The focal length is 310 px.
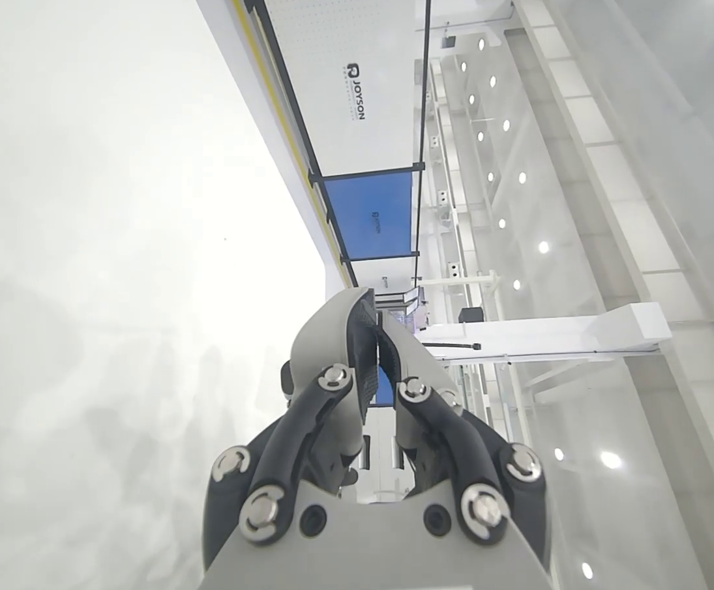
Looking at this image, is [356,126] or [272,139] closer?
[272,139]

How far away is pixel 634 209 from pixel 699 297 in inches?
39.73

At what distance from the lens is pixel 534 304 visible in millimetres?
4459

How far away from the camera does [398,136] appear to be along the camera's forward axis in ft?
7.392

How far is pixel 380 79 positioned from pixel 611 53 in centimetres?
326.7

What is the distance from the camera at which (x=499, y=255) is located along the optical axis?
5.311 metres

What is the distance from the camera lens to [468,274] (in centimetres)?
550.6

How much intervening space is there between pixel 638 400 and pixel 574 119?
3.178 m

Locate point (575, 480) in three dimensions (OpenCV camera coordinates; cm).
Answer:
(277.9, 234.9, 345.4)

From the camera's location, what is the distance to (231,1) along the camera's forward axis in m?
1.490

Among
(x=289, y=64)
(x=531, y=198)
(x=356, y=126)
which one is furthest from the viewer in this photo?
(x=531, y=198)

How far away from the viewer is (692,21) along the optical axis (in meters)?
2.269

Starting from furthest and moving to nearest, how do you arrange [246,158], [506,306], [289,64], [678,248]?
[506,306]
[678,248]
[289,64]
[246,158]

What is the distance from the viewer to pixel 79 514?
6.96 inches

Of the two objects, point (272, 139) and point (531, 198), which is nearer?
point (272, 139)

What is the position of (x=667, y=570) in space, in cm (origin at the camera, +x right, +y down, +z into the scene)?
(278.3, 246.2, 219.3)

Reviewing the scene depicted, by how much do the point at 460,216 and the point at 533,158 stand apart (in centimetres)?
153.7

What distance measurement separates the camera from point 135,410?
0.745ft

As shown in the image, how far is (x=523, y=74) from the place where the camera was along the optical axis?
456.7cm

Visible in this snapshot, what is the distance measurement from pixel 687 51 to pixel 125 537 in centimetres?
436.4

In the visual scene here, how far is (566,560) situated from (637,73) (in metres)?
5.806

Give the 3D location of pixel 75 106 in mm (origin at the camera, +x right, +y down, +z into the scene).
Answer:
(-181, -121, 199)

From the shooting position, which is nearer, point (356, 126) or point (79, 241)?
point (79, 241)
